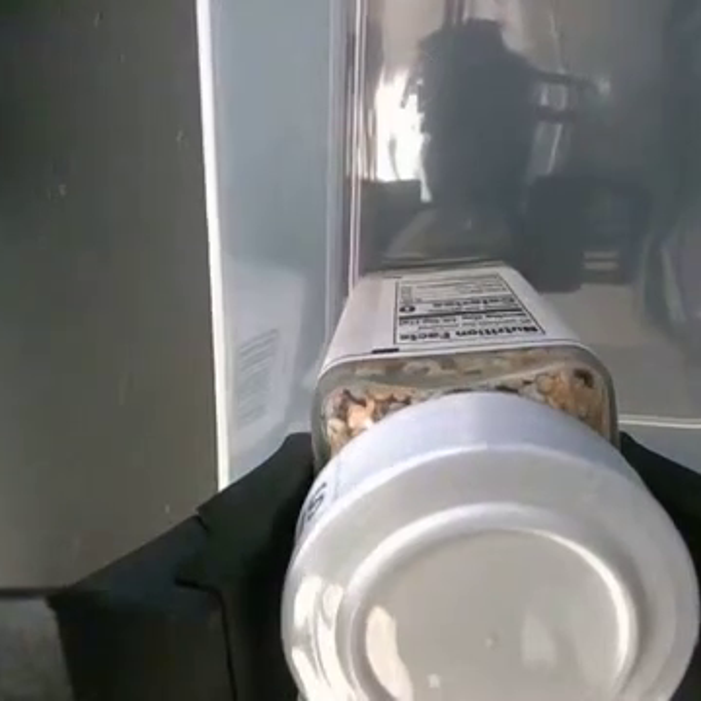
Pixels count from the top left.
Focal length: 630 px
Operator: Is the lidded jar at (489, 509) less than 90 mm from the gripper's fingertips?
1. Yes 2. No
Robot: 1
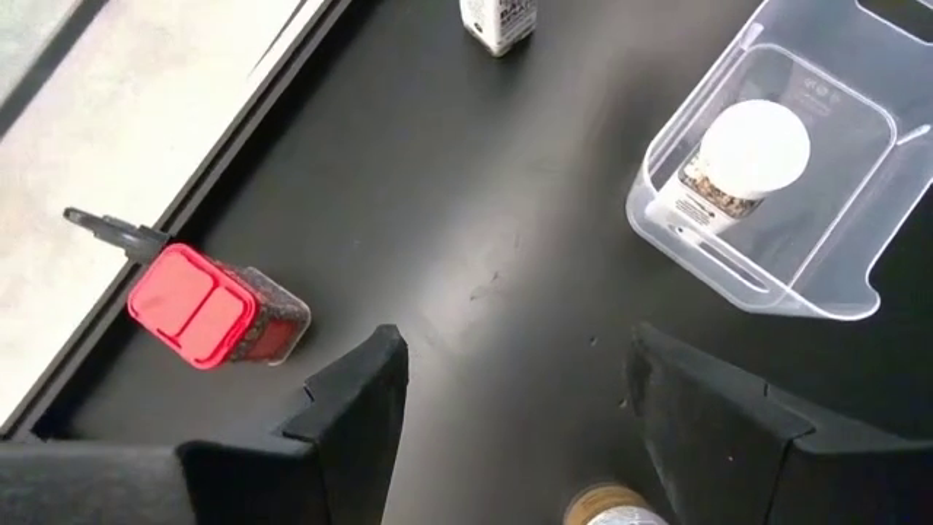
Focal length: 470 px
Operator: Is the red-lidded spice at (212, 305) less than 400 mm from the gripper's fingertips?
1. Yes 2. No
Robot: 1
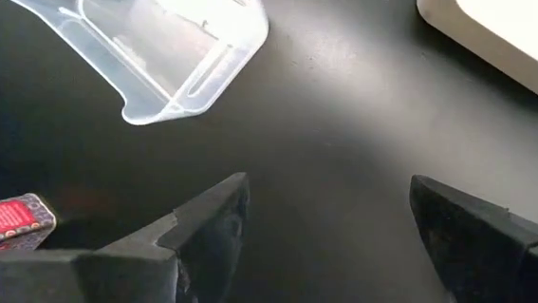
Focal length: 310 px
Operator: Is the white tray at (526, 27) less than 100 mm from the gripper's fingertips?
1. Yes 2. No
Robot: 2
